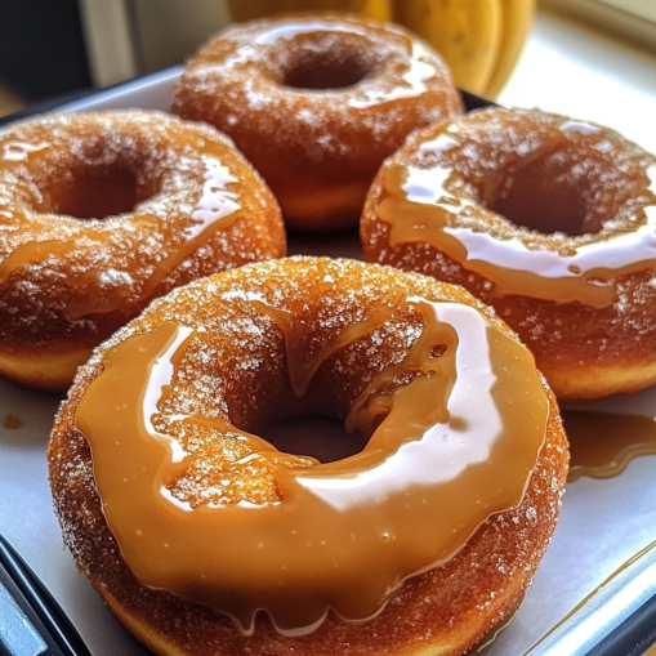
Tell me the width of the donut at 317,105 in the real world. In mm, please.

79 millimetres.

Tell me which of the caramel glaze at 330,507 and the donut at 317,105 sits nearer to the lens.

The caramel glaze.

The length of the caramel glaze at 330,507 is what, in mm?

85 millimetres.

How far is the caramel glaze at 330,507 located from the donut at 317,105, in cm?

13.8 centimetres.

